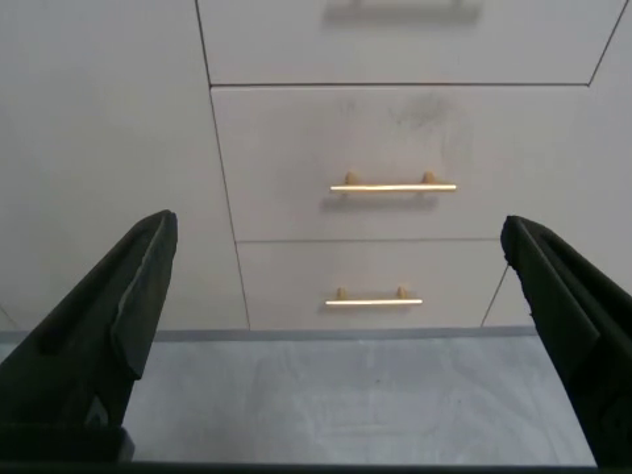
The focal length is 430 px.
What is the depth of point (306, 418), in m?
0.719
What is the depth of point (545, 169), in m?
0.514
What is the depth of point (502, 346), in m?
0.813
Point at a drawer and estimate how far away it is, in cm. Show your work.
Position in the image: (279, 41)
Endpoints: (204, 42), (607, 42)
Span in pixels = 607 - 204 = 403 px
Actual span ≈ 39.1 cm
Distance from the camera = focal length * actual span / span in pixels = 430 * 39.1 / 403 = 41.7 cm
